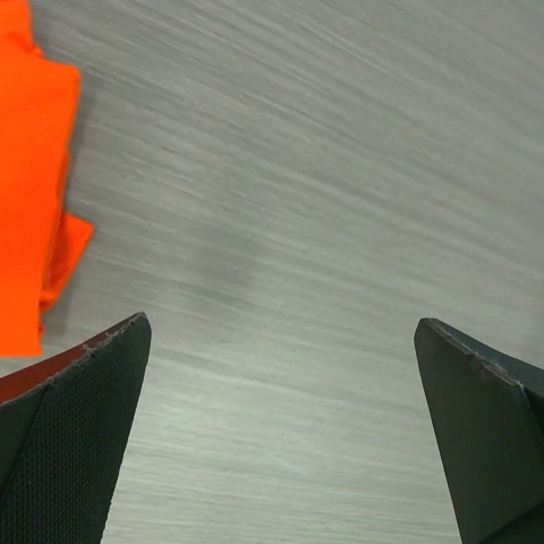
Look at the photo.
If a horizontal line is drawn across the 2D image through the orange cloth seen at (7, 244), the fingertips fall below it.
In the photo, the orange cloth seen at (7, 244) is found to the left of the gripper.
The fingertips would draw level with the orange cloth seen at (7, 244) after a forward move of 3 in.
